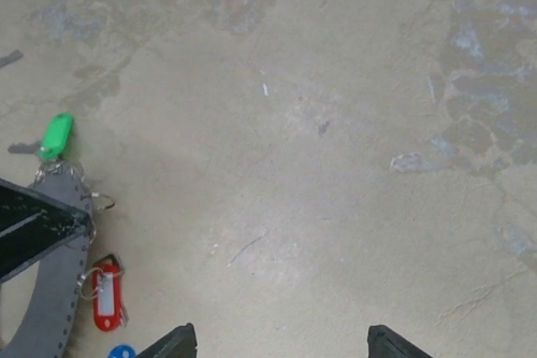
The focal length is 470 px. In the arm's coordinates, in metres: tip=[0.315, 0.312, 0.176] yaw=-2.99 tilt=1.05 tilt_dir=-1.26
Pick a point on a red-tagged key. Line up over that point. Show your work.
Red-tagged key: pixel (110, 315)
Spot straight below the gripper: (347, 336)
Error right in the picture ≈ -0.171 m
Error up in the picture ≈ 0.015 m
Picture right, in the arm's axes = (cos(yaw), sin(yaw)) = (cos(-2.99), sin(-2.99)) = (-0.989, -0.151)
Picture up, in the arm's axes = (-sin(yaw), cos(yaw)) = (0.151, -0.989)
Move = error right · picture right + error up · picture up = -0.171 · (-0.989, -0.151) + 0.015 · (0.151, -0.989) = (0.171, 0.011) m
Target = tip + move = (0.315, 0.312) + (0.171, 0.011) = (0.486, 0.323) m
Length of the move = √(0.171² + 0.011²) = 0.171 m
Already lined up (within 0.02 m)? 0.171 ≥ 0.02, so no
